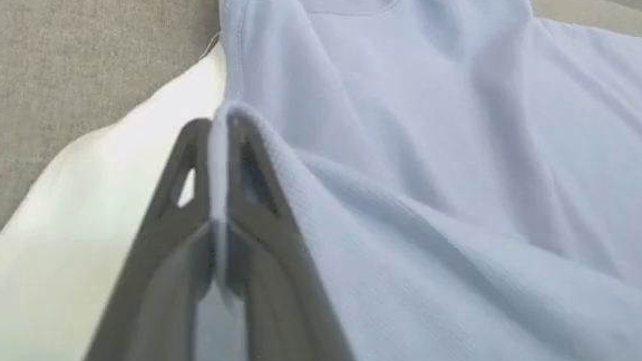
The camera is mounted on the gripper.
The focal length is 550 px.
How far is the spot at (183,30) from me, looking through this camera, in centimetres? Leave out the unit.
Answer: 24.0
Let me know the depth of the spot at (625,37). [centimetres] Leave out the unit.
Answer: 42.6
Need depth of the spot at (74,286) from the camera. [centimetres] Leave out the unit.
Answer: 16.6
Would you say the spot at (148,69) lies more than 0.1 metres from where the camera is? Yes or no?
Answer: yes
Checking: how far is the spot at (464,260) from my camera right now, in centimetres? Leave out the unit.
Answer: 22.1
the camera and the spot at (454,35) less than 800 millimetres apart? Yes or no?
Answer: yes
